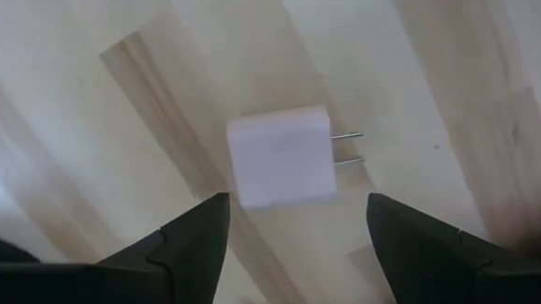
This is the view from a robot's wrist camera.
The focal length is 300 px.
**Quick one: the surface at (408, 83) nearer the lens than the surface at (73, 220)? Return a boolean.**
True

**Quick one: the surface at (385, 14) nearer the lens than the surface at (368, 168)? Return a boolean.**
True

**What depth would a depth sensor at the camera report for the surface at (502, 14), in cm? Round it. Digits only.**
13

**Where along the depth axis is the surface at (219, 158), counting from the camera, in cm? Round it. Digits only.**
15

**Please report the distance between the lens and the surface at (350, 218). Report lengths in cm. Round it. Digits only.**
16

